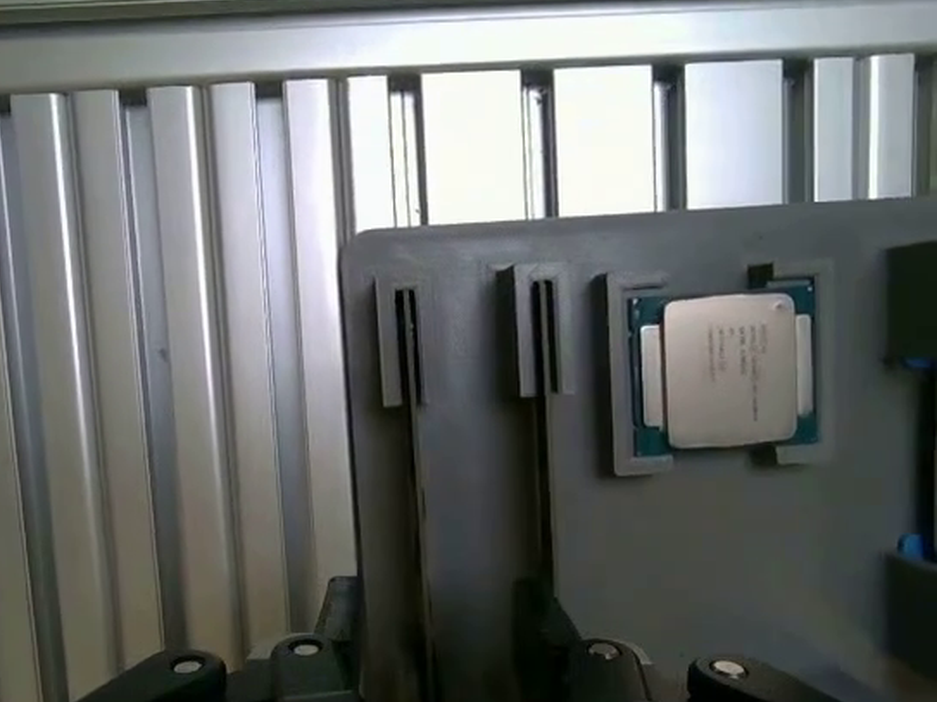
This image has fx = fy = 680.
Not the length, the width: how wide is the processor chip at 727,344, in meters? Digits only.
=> 0.038
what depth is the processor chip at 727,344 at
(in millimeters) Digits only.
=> 186
